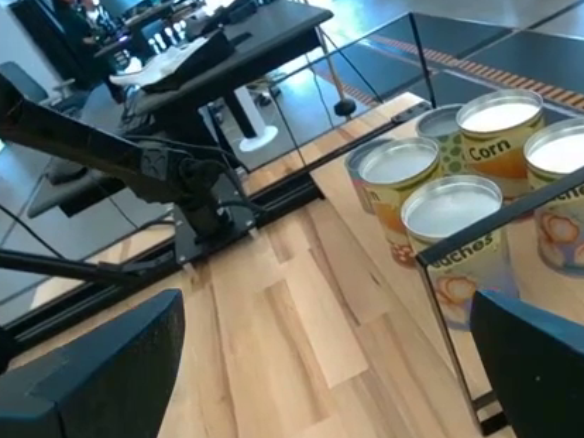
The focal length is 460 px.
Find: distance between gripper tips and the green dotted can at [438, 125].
Around 17 inches

